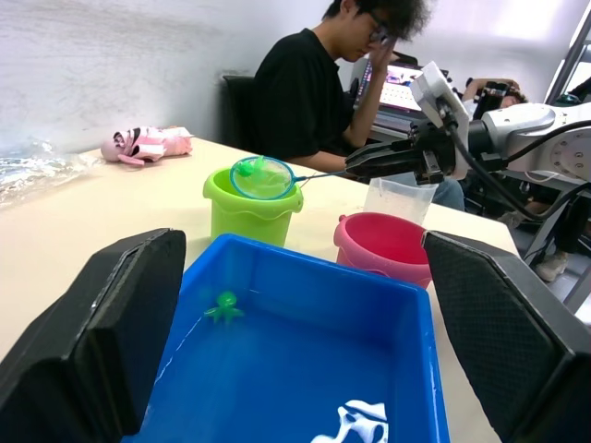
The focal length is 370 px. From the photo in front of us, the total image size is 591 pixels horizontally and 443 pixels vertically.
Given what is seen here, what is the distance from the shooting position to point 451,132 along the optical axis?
1.081ft

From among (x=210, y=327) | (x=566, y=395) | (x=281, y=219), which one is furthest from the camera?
(x=281, y=219)

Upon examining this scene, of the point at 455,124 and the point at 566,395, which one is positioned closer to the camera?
the point at 566,395

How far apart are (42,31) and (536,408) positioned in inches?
29.04

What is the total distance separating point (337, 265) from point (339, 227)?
0.185 ft

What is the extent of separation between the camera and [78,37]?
0.623 metres

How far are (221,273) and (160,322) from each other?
9.85 inches

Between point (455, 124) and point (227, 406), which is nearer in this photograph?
point (227, 406)

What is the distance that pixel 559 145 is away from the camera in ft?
1.100

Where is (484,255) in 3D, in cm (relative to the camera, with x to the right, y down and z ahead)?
(4.1, 0.8, 7.6)

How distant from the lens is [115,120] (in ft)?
2.454

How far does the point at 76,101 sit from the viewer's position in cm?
65.6

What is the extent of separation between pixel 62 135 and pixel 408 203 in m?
0.609

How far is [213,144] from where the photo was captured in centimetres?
83.9

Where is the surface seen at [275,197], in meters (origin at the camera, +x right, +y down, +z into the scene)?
(-0.017, -0.023, 0.409)

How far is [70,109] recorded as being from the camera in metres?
0.649

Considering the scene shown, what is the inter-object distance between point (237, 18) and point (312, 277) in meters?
0.930

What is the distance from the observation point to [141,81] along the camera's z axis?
30.55 inches

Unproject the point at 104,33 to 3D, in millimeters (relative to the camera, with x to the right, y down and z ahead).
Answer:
(-341, -341, 665)

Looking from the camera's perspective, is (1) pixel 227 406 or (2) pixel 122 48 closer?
(1) pixel 227 406

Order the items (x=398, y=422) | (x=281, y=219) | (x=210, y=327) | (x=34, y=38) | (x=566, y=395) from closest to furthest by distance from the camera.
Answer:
1. (x=566, y=395)
2. (x=398, y=422)
3. (x=210, y=327)
4. (x=281, y=219)
5. (x=34, y=38)

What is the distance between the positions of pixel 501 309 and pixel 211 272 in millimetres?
261

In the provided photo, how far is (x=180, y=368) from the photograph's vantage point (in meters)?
0.267
